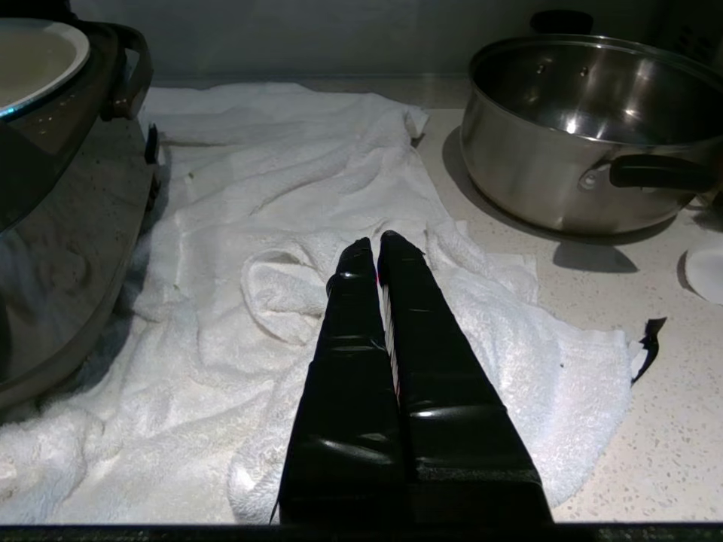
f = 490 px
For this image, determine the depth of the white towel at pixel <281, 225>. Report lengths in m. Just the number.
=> 0.458
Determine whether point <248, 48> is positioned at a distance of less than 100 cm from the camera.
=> Yes
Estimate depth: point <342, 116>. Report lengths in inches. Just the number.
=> 23.1
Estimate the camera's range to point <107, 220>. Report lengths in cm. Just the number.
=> 32.4
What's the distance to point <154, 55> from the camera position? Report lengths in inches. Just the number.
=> 24.7
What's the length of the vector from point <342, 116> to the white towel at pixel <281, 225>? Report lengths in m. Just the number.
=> 0.200
